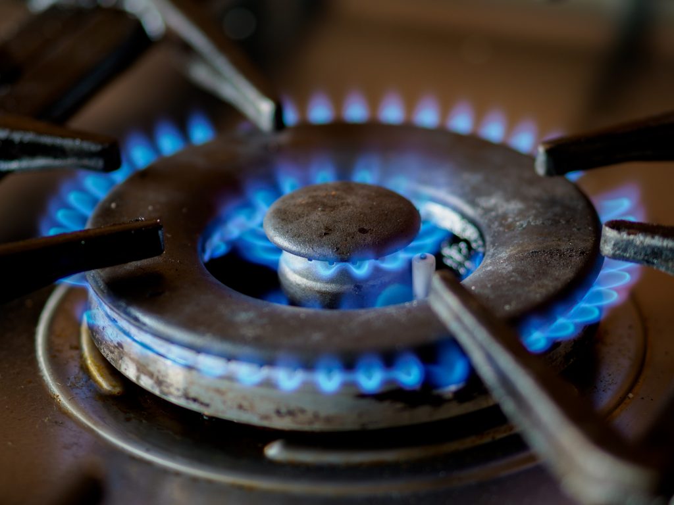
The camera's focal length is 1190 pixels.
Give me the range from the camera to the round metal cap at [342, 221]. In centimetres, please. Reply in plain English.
The camera sees the round metal cap at [342, 221] at a depth of 29.0cm.
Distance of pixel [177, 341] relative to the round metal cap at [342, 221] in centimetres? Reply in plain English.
The Euclidean distance from the round metal cap at [342, 221] to pixel [177, 341] measures 5.5cm.
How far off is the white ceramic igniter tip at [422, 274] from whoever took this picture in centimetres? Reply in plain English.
The image puts the white ceramic igniter tip at [422, 274] at a depth of 28.5cm.
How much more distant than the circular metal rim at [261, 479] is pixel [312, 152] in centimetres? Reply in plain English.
From the camera, pixel [312, 152] is more distant than the circular metal rim at [261, 479] by 9.6cm.
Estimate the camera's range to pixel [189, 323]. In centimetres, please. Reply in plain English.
The range from the camera to pixel [189, 323] is 26.0cm.
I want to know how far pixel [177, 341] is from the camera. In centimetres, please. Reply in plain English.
Along the camera's viewing axis, pixel [177, 341] is 25.8cm out.
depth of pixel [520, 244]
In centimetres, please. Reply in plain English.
The camera is separated from pixel [520, 244] by 29.0cm.
